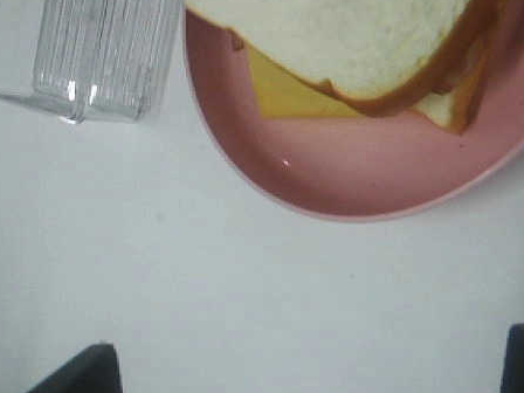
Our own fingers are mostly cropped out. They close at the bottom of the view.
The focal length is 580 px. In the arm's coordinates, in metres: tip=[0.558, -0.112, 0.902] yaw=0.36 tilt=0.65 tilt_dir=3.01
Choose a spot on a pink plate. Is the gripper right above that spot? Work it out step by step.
Pink plate: at (332, 169)
Spot straight below the gripper: (500, 273)
Gap right in the image ≈ -0.081 m
Gap up in the image ≈ 0.046 m
Image right, in the arm's axes = (cos(yaw), sin(yaw)) = (cos(0.36), sin(0.36)) = (0.936, 0.352)
Image up, in the arm's axes = (-sin(yaw), cos(yaw)) = (-0.352, 0.936)
Move = gap right * image right + gap up * image up = -0.081 * (0.936, 0.352) + 0.046 * (-0.352, 0.936) = (-0.092, 0.015) m
New position = tip + move = (0.558, -0.112) + (-0.092, 0.015) = (0.466, -0.097) m
Distance to move = sqrt((-0.092)^2 + 0.015^2) = 0.093 m
Lined up (within 0.02 m)? 0.093 >= 0.02, so no
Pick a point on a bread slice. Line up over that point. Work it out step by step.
Bread slice: at (345, 28)
Spot straight below the gripper: (500, 273)
Gap right in the image ≈ -0.050 m
Gap up in the image ≈ 0.100 m
Image right, in the arm's axes = (cos(yaw), sin(yaw)) = (cos(0.36), sin(0.36)) = (0.936, 0.352)
Image up, in the arm's axes = (-sin(yaw), cos(yaw)) = (-0.352, 0.936)
Move = gap right * image right + gap up * image up = -0.050 * (0.936, 0.352) + 0.100 * (-0.352, 0.936) = (-0.082, 0.076) m
New position = tip + move = (0.558, -0.112) + (-0.082, 0.076) = (0.476, -0.036) m
Distance to move = sqrt((-0.082)^2 + 0.076^2) = 0.112 m
Lined up to begin with (within 0.02 m)? 0.112 >= 0.02, so no
